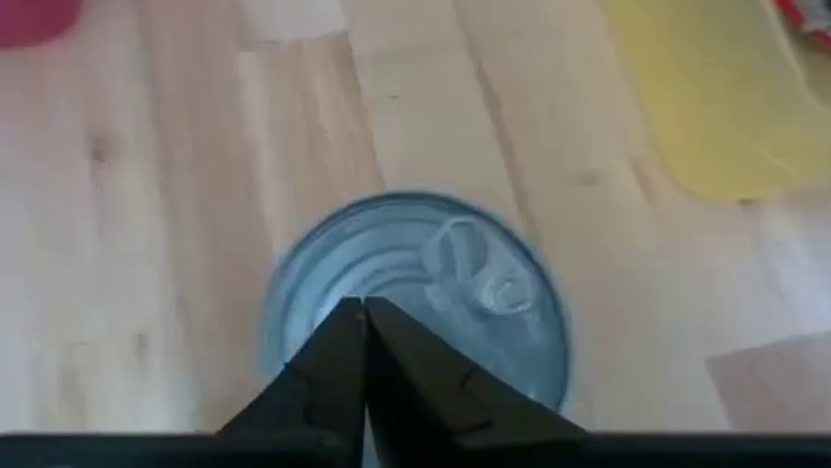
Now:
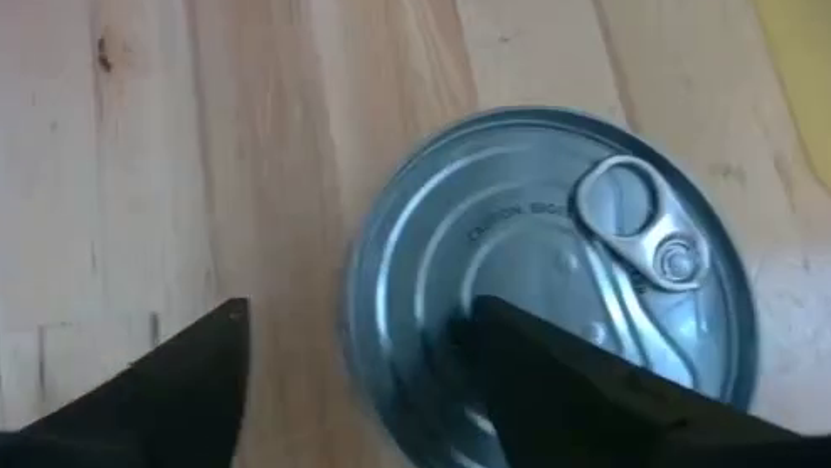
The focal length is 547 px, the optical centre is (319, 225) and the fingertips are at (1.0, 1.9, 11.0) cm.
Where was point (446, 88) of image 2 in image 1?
[348, 138]
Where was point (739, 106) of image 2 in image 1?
[598, 125]
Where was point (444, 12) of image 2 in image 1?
[347, 79]
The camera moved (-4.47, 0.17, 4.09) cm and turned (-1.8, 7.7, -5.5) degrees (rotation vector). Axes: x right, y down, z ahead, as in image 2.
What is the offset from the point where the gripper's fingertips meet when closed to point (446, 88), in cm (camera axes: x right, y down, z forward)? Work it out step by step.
In image 1: (348, 138)
Lens distortion: small
Without the rotation = (348, 138) rotated by (1.8, -7.7, 5.5) degrees = (284, 120)
Parallax in x = 284 - 446 = -162 px
Pixels from centre = 284 - 319 = -35 px
Depth = (focal length * move right - pixels from centre * move ahead) / parallax = (547 * (-4.47) - (-35) * 4.09) / (-162) = (-2445.09 - (-143.15)) / (-162) = -2301.94 / (-162) = 14.2 cm
Right of the camera = (x - centre x) * depth / focal length = (446 - 319) * 14.2 / 547 = 3.3 cm
Down from the camera = (y - centre y) * depth / focal length = (88 - 225) * 14.2 / 547 = -3.6 cm
From the fingertips = (right, down, depth) - fingertips = (3.3, -3.6, 14.2) - (1.0, 1.9, 11.0) = (2.3, -5.5, 3.2) cm
Would closing now pinch that exact spot? no
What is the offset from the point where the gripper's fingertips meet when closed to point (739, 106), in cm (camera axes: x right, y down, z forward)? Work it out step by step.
In image 1: (598, 125)
Lens distortion: small
Without the rotation = (598, 125) rotated by (1.8, -7.7, 5.5) degrees = (521, 136)
Parallax in x = 521 - 739 = -218 px
Pixels from centre = 521 - 319 = 202 px
Depth = (focal length * move right - pixels from centre * move ahead) / parallax = (547 * (-4.47) - 202 * 4.09) / (-218) = (-2445.09 - 826.18) / (-218) = -3271.27 / (-218) = 15.0 cm
Right of the camera ~ 11.7 cm
Down from the camera ~ -3.3 cm
From the fingertips = (right, down, depth) - fingertips = (11.7, -3.3, 15.0) - (1.0, 1.9, 11.0) = (10.7, -5.2, 4.0) cm
Would closing now pinch that exact spot? no
